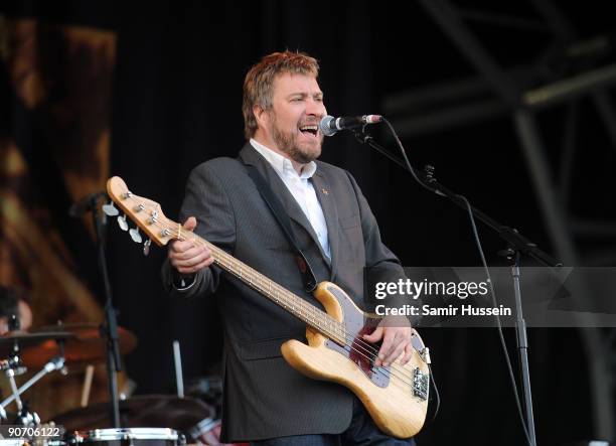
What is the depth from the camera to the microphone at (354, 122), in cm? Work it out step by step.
Edges: (320, 132), (381, 115)
Actual span across the view ~ 21.4 cm
Span in the image = sqrt((381 - 320)**2 + (132 - 115)**2) = 63 px
Focal length ~ 2070 px
Depth = focal length * actual span / span in the image = 2070 * 21.4 / 63 = 703.1 cm
